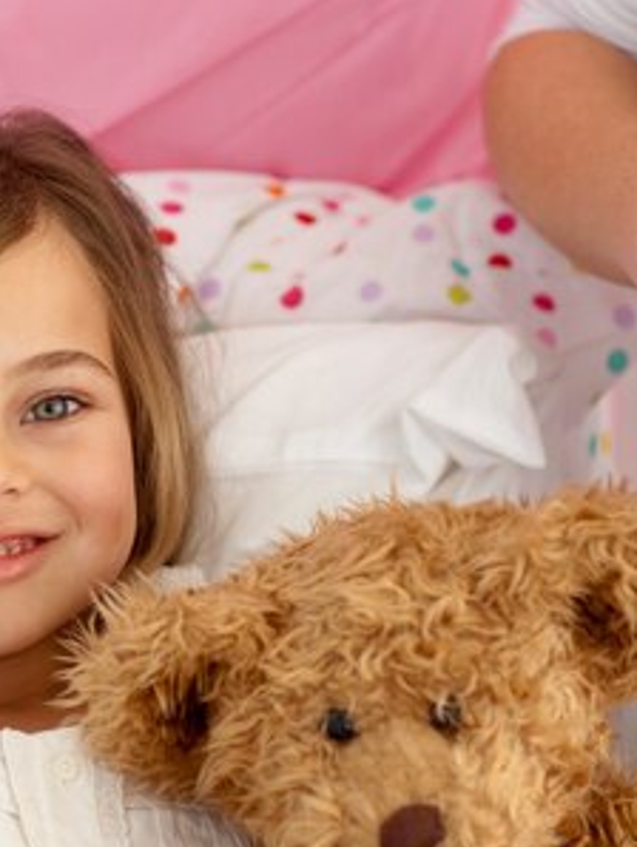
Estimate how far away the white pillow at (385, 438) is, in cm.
145.0
